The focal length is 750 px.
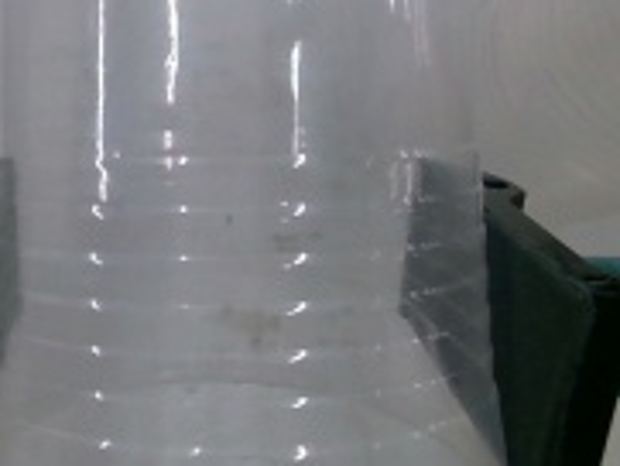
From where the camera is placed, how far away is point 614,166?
0.19 meters

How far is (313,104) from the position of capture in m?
0.09

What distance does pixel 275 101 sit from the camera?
0.09m

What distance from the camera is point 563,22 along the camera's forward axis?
0.17 meters

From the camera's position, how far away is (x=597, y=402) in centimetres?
8.5

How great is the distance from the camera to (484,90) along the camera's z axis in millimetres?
204

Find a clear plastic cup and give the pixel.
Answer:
[227, 138]

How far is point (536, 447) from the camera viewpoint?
0.09 m

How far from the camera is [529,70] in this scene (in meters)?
0.19
